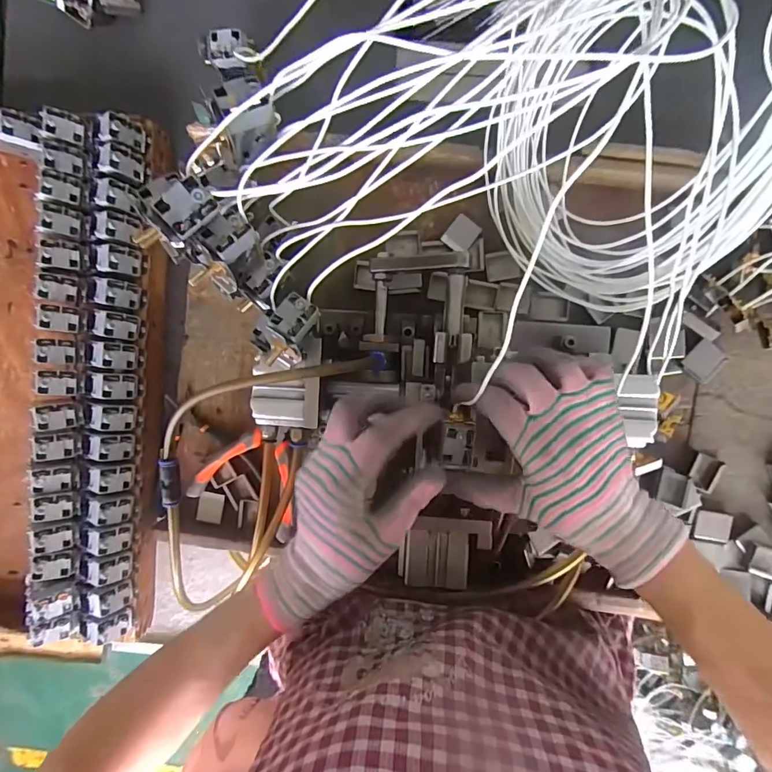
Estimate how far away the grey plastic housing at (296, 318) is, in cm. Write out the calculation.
Edge pixels: (308, 300), (279, 335)
Physical span ≈ 3.1 cm
Span in pixels = √((308 - 279)² + (335 - 300)²) = 45 px
Focal length ≈ 460 px
Depth = focal length × physical span / span in pixels = 460 × 3.1 / 45 = 31.7 cm
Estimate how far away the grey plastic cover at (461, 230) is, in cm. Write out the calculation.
Edge pixels: (473, 221), (450, 249)
Physical span ≈ 3.3 cm
Span in pixels = √((473 - 450)² + (249 - 221)²) = 36 px
Depth = focal length × physical span / span in pixels = 460 × 3.3 / 36 = 42.2 cm
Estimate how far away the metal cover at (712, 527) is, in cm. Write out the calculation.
Edge pixels: (693, 524), (731, 531)
Physical span ≈ 3.6 cm
Span in pixels = √((731 - 693)² + (531 - 524)²) = 39 px
Depth = focal length × physical span / span in pixels = 460 × 3.6 / 39 = 42.5 cm
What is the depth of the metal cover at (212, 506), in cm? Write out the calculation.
Edge pixels: (212, 492), (207, 523)
Physical span ≈ 3.2 cm
Span in pixels = √((212 - 207)² + (523 - 492)²) = 31 px
Depth = focal length × physical span / span in pixels = 460 × 3.2 / 31 = 47.5 cm
